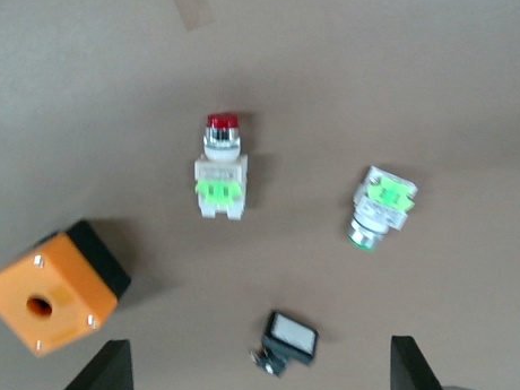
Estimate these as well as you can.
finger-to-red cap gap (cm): 20
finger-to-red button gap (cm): 19
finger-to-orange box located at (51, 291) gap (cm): 25
